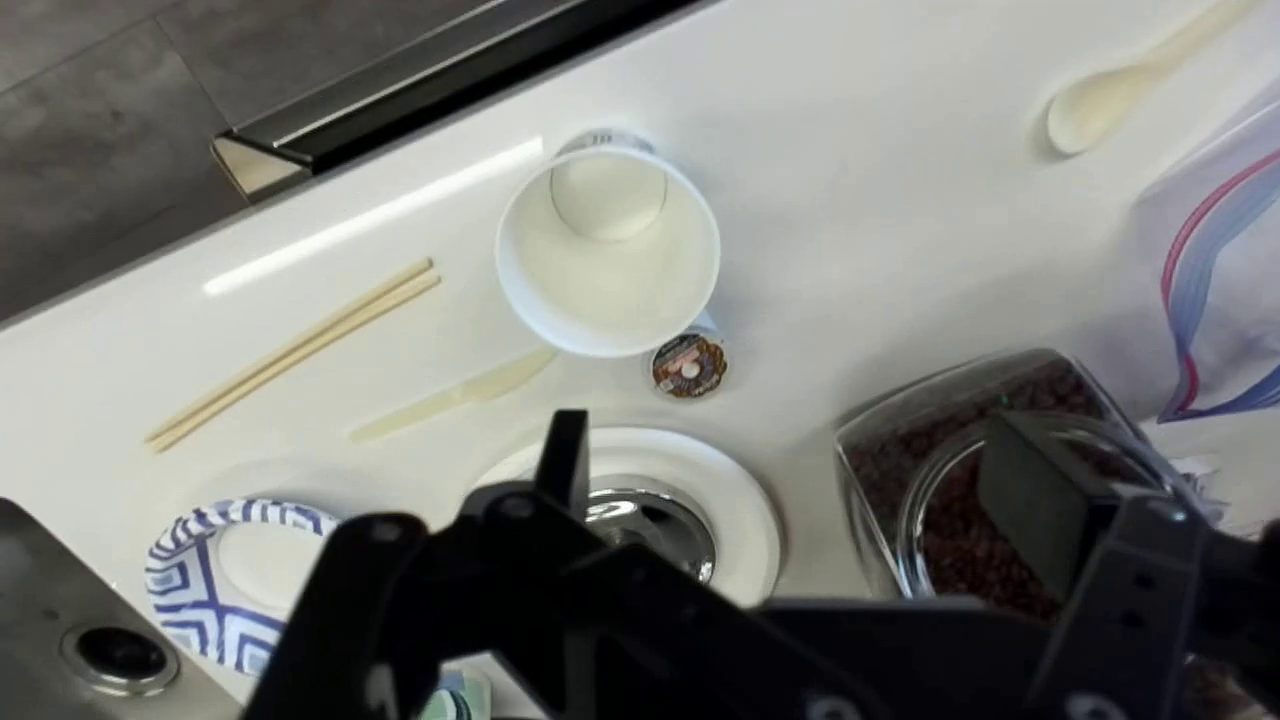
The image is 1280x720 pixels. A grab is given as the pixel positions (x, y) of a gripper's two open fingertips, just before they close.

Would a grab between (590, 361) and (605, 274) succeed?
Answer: Yes

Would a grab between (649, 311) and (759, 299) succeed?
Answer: No

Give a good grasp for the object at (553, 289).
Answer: [[495, 187], [690, 139]]

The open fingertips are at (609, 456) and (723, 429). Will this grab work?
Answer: No

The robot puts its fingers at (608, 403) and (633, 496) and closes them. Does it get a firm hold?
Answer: No

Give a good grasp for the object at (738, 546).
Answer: [[642, 407], [700, 501]]

